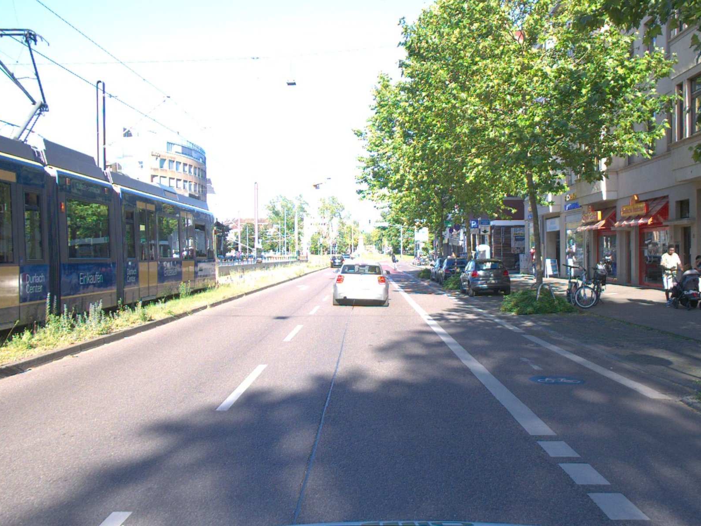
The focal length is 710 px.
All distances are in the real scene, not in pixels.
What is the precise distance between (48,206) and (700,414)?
1112 cm

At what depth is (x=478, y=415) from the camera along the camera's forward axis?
724 cm

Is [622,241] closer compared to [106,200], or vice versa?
[106,200]

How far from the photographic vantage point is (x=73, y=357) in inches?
432

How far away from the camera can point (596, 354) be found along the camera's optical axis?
12.2 m

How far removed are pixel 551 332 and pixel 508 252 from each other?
159 feet

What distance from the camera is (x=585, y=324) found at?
1726cm

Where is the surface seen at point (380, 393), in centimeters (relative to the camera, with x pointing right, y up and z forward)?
(36, -147, 840)

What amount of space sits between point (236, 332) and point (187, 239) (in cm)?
885

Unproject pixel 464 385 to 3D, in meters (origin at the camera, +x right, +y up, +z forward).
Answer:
(1.45, -1.48, 8.98)

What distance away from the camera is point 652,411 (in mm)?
7460

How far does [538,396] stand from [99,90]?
72.6 feet

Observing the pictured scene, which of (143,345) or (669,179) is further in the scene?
(669,179)

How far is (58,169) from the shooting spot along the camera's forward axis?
13975mm

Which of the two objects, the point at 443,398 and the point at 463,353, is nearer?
the point at 443,398

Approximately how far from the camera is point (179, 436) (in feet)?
20.5

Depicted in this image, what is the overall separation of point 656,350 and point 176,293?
1395cm

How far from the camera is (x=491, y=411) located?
746 centimetres

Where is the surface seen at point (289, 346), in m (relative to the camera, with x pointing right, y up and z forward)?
(-1.09, -1.43, 12.80)

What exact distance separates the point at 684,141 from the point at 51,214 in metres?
19.3

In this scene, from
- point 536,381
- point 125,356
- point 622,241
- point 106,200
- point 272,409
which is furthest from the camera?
point 622,241

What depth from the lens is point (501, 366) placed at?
1051cm

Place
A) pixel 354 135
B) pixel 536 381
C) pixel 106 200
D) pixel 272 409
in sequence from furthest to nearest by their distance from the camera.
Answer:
pixel 354 135, pixel 106 200, pixel 536 381, pixel 272 409
